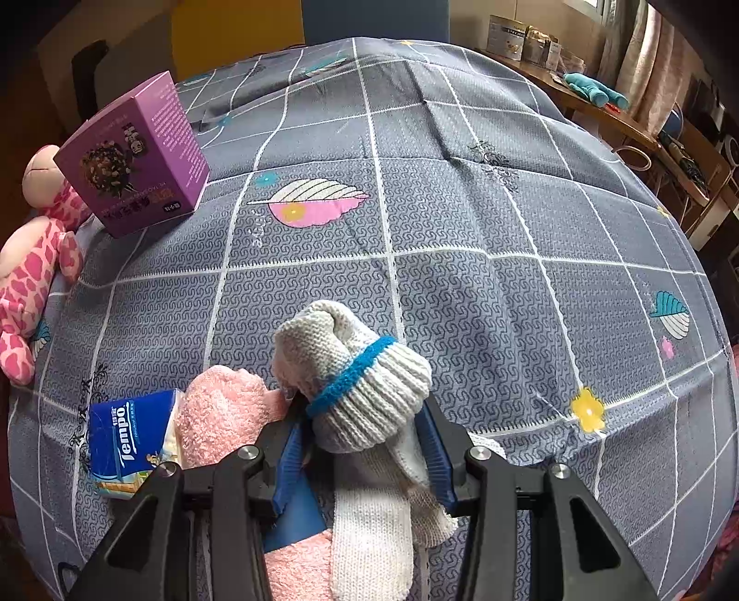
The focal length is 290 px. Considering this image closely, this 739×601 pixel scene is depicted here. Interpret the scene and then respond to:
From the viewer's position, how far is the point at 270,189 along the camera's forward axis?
193mm

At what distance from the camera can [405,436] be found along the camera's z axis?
0.093 m

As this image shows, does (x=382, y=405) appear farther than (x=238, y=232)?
No

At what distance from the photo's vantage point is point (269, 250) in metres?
0.167

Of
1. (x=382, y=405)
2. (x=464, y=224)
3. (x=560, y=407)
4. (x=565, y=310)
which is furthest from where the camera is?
(x=464, y=224)

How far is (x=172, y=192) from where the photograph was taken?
0.165 m

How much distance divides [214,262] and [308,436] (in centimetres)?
13.1

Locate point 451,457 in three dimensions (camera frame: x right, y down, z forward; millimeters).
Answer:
(26, 39, 72)

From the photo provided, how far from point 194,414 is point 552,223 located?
25.4 cm

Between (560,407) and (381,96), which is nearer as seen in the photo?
(560,407)

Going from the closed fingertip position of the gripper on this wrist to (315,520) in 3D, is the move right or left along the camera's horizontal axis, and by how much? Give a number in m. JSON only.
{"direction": "left", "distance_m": 0.018}

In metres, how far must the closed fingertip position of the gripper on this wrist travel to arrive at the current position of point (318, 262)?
0.083

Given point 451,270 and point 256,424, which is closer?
point 256,424

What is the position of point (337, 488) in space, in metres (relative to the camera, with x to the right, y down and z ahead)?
(-0.010, 0.062, 0.093)

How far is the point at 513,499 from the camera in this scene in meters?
0.054

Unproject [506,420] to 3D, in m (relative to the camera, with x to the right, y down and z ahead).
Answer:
(0.068, 0.046, 0.116)

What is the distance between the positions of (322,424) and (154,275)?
17.1 centimetres

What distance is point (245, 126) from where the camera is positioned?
0.274m

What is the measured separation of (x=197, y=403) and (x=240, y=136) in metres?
0.311

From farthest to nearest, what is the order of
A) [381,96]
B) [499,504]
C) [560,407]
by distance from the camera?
[381,96] → [560,407] → [499,504]

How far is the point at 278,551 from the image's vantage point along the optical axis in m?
0.067

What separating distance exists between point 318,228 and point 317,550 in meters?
0.171

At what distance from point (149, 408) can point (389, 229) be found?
0.167m

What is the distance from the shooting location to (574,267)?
157mm

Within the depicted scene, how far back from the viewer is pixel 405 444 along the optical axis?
0.092 meters

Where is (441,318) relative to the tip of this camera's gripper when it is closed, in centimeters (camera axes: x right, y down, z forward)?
(4.0, -3.9, 1.4)

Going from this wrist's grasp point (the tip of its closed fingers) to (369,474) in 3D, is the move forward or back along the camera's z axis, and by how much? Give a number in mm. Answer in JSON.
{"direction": "back", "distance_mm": 37}
